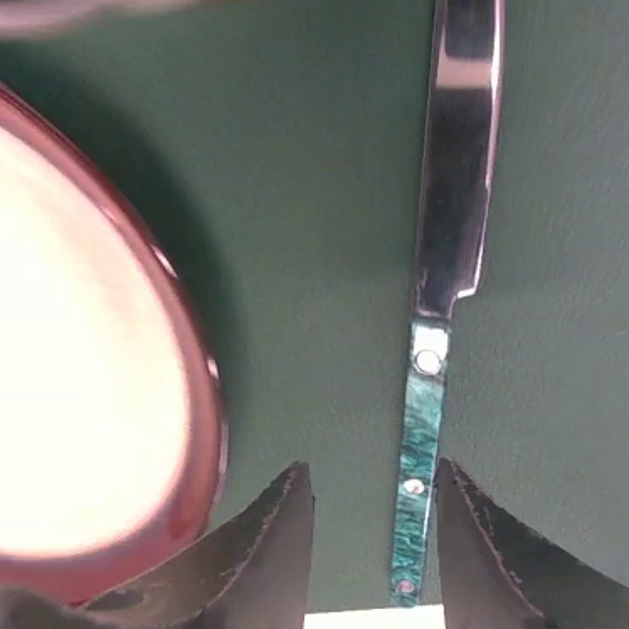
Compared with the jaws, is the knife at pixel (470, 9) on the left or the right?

Right.

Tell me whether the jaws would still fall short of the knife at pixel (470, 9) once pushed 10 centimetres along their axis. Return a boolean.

False

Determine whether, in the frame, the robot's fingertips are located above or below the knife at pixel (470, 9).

Below.

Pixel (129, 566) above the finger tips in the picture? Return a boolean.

False.

